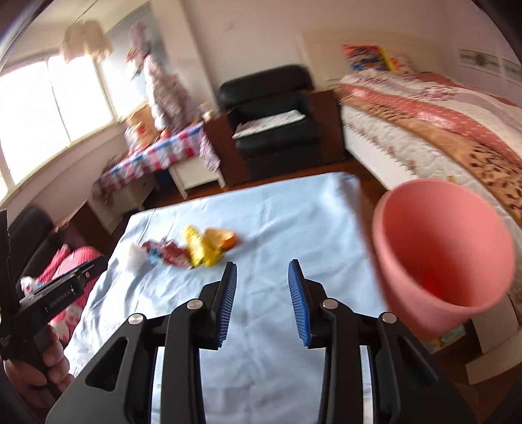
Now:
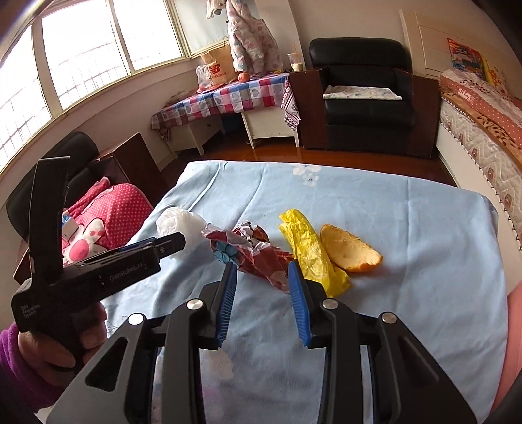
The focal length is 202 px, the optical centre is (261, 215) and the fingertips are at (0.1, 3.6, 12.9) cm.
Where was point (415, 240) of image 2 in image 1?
[268, 221]
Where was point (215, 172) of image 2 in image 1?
[148, 219]
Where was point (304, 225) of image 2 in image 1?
[192, 231]
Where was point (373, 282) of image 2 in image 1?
[236, 250]
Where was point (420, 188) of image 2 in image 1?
[276, 188]
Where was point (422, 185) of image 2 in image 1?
[277, 185]
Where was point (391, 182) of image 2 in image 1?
[254, 192]
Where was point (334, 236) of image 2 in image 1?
[212, 233]
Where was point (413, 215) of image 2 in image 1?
[270, 207]
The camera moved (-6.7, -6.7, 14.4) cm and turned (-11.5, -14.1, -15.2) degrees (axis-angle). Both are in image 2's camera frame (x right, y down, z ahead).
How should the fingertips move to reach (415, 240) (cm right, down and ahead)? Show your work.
In image 1: (268, 221)
Lens distortion: too large to triangulate
Depth by eye: about 16.6 cm
Right of the camera: about 16.2 cm
Down from the camera: about 2.7 cm
Offset = (right, down, depth) - fingertips = (16.2, 2.7, 16.6) - (0.1, 3.6, 12.9) = (16.1, -0.9, 3.7) cm
Is that point where the fingertips would close? no
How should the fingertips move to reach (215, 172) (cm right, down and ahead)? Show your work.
In image 1: (148, 219)
Lens distortion: too large to triangulate
Depth by eye: about 33.8 cm
Right of the camera: about -8.0 cm
Down from the camera: about -7.4 cm
Offset = (right, down, depth) - fingertips = (-8.0, -7.4, 33.8) - (0.1, 3.6, 12.9) = (-8.1, -11.0, 20.9) cm
Is that point where the fingertips would close? no
